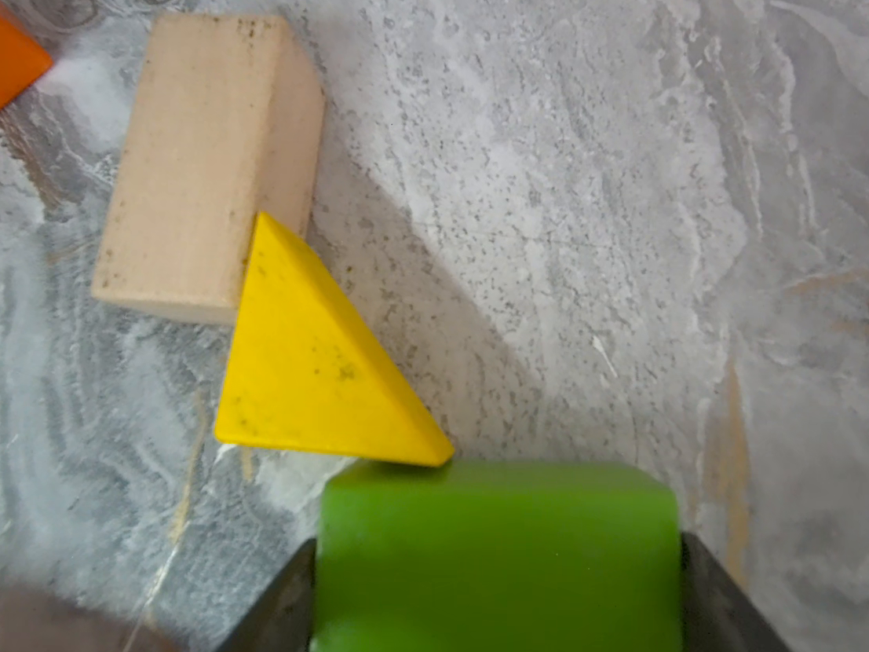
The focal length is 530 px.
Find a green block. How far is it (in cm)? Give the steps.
Location: (498, 576)
Edge pixels: (316, 573), (680, 580)
Size in the image = √((680 - 316)² + (580 - 573)²) = 364 px
Physical size ≈ 6.0 cm
Depth = focal length × physical size / size in the image = 530 × 6.0 / 364 = 8.7 cm
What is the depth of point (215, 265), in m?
0.10
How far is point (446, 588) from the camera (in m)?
0.09
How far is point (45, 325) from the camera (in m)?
0.13
